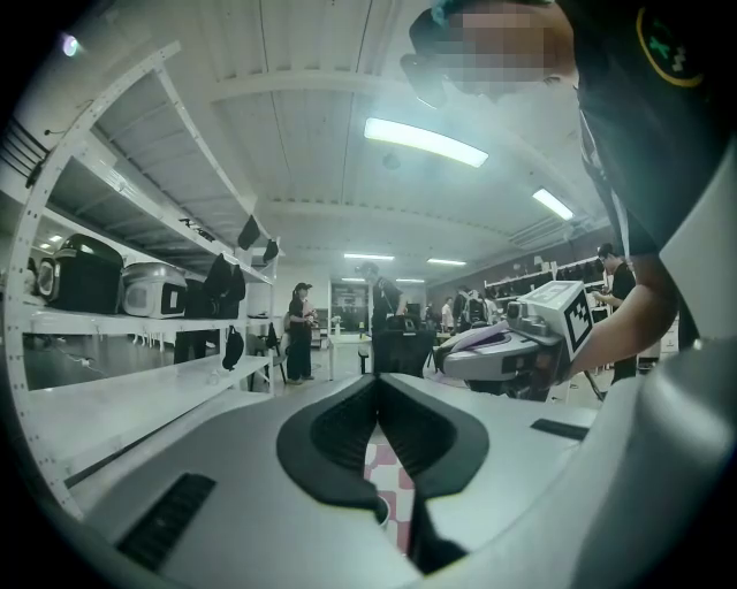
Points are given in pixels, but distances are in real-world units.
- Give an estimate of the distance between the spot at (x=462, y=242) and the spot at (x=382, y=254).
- about 193.5 cm
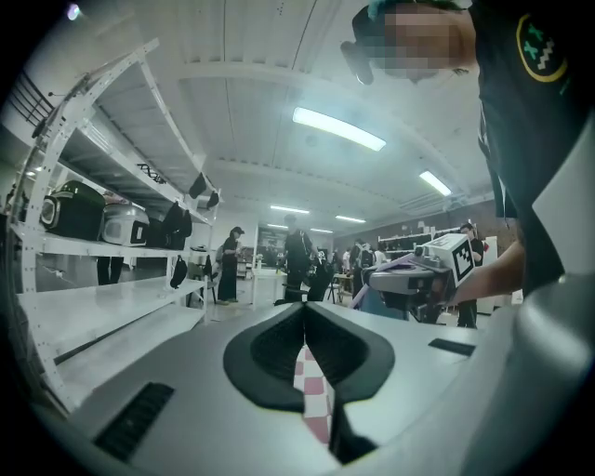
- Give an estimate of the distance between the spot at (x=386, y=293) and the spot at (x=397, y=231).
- about 486.7 cm
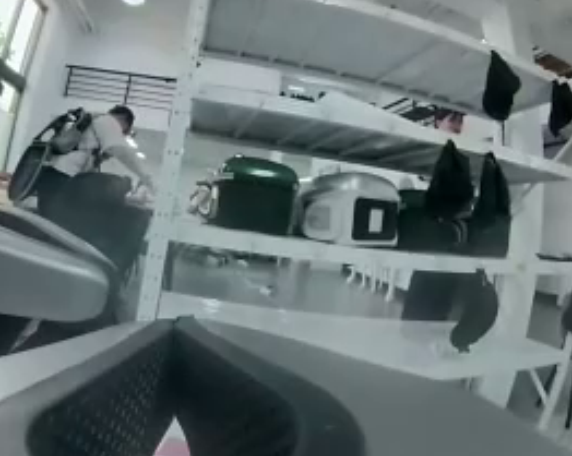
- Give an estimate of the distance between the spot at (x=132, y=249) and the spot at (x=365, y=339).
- about 102.9 cm
